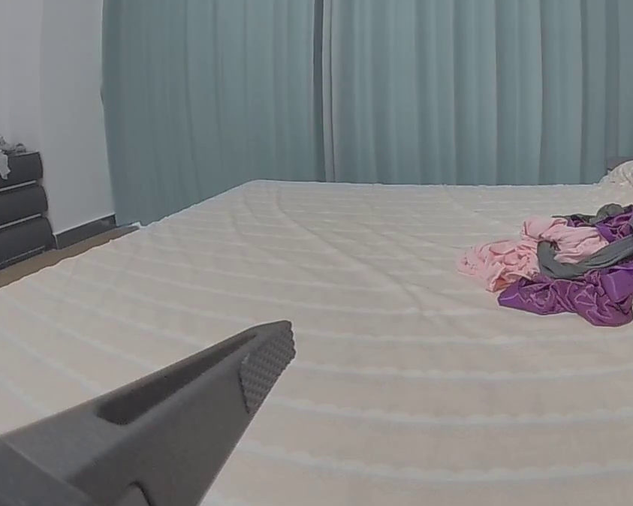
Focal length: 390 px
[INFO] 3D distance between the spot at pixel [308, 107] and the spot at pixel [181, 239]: 43 inches
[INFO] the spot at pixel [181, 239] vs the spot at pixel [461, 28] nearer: the spot at pixel [181, 239]
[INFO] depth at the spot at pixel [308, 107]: 75 inches
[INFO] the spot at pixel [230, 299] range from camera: 30 inches
